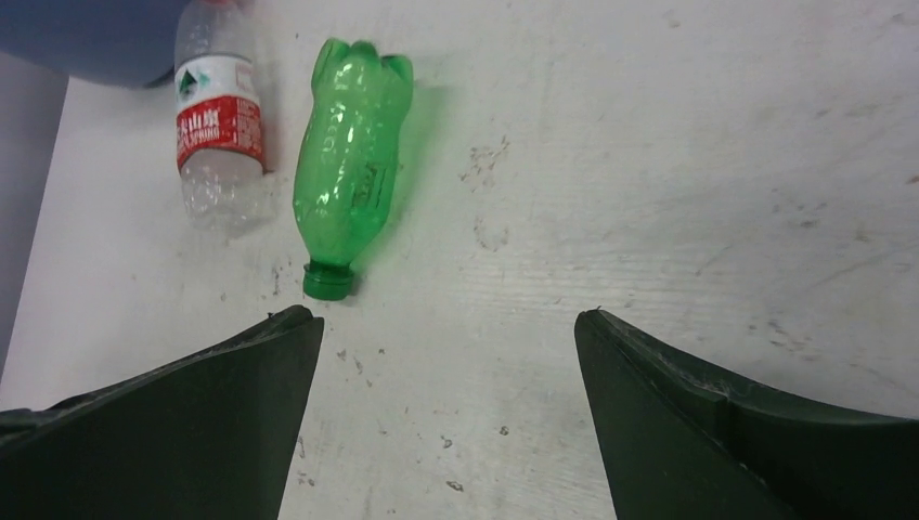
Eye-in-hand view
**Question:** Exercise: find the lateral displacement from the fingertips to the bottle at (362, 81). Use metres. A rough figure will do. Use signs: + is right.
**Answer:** -0.05

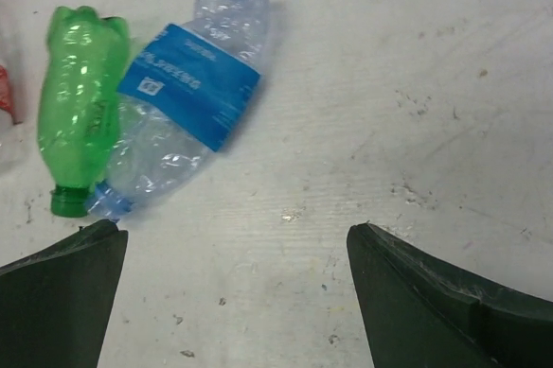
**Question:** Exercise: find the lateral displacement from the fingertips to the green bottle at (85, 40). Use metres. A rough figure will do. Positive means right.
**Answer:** -0.11

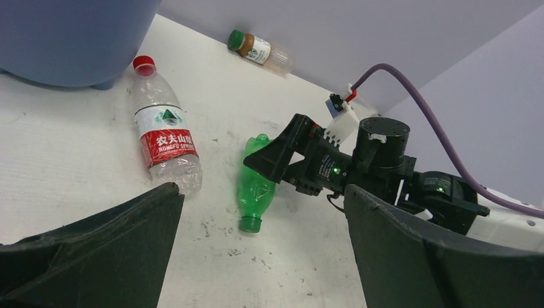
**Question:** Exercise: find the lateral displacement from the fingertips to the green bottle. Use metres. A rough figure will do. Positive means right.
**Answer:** -0.02

